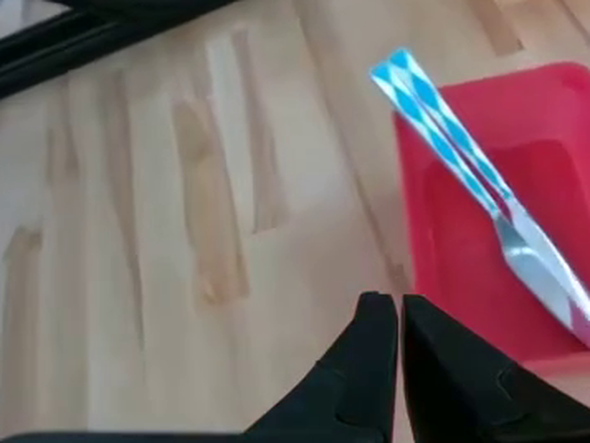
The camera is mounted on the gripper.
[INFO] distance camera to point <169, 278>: 42.9 centimetres.
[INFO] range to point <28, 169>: 54.9 centimetres.
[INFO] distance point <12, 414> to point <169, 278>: 14.9 centimetres.
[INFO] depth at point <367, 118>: 43.7 centimetres.
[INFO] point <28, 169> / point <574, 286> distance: 49.5 centimetres.
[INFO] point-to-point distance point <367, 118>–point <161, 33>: 27.2 centimetres.
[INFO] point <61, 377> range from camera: 41.8 centimetres.
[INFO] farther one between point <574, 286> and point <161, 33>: Point <161, 33>.
